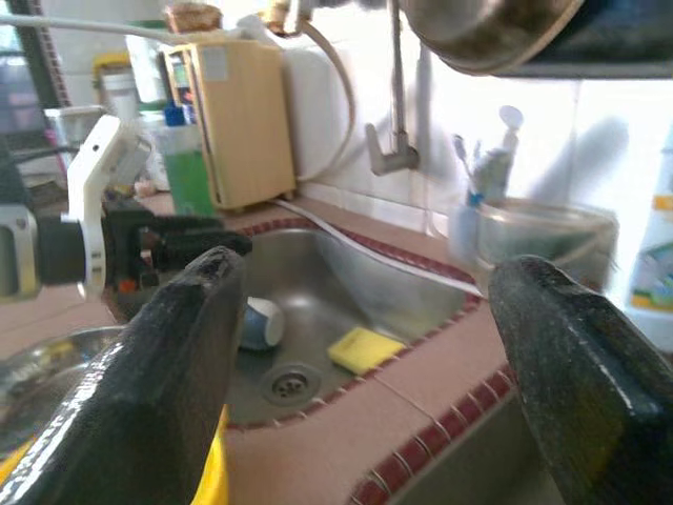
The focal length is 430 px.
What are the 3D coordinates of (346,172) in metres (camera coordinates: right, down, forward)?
(0.016, -0.131, 0.732)

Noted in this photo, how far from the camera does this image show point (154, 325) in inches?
2.53

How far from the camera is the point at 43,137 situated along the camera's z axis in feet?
3.70

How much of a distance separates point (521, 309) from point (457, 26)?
40.3 cm

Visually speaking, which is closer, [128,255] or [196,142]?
[128,255]

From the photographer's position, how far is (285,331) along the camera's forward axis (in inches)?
27.43

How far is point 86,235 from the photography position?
278 mm

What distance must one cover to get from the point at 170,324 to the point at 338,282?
2.052 ft

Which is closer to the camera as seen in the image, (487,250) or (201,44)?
(487,250)

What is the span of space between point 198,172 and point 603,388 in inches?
26.17

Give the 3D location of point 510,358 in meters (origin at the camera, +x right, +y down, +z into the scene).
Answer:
(0.037, 0.024, 0.091)

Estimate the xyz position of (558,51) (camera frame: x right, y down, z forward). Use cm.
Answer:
(19.9, -17.6, 37.7)

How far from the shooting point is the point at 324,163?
2.534 ft

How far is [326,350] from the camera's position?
2.106ft

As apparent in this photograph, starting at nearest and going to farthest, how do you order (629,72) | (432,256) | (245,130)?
(629,72) → (432,256) → (245,130)

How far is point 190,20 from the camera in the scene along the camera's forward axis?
2.555 feet

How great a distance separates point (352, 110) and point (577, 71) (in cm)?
29.7

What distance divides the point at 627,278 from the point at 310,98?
22.80 inches

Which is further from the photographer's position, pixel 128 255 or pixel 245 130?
pixel 245 130

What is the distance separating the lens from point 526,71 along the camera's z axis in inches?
16.76

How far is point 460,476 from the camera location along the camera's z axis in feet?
1.00

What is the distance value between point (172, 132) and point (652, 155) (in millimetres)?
589

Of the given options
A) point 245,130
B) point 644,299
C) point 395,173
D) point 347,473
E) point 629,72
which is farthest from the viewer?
point 245,130
